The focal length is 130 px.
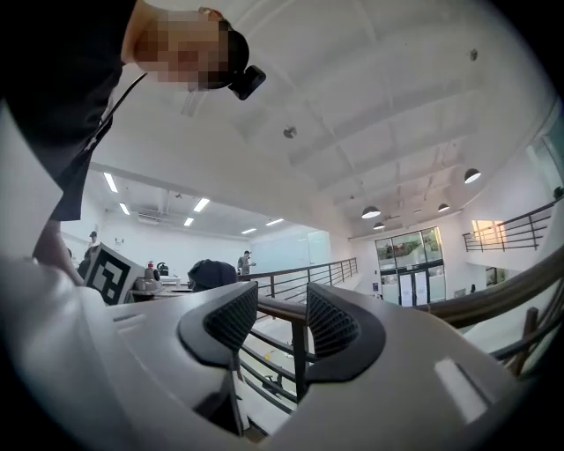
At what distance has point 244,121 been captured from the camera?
2.015 metres

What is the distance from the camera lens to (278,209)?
2.831 meters

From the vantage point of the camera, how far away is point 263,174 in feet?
8.534

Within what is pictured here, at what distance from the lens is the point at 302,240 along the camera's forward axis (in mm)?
5681

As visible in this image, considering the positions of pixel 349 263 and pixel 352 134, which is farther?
pixel 349 263

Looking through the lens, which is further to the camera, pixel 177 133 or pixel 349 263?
pixel 349 263

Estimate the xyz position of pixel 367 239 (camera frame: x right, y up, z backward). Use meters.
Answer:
(4.616, -0.920, -6.474)

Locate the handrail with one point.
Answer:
[493,299]

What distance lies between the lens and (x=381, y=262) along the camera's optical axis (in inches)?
228.22

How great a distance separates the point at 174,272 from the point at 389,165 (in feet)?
30.148

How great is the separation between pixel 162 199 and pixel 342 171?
6237mm

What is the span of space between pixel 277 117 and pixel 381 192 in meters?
4.605

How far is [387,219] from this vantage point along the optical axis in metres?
5.133

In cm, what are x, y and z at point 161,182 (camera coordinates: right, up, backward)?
(-145.5, 47.9, -125.7)

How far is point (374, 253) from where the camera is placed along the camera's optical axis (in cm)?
609.7

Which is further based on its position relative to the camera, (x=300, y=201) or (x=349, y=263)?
(x=349, y=263)

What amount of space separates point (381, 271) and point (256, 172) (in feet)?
24.133

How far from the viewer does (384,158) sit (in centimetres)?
285.4
